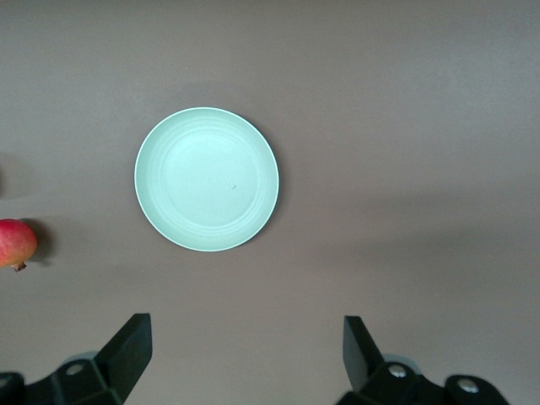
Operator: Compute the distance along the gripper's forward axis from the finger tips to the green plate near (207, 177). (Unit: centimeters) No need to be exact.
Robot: 38 cm
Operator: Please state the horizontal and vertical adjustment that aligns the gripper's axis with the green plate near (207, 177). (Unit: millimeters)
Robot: left: 91 mm and up: 59 mm
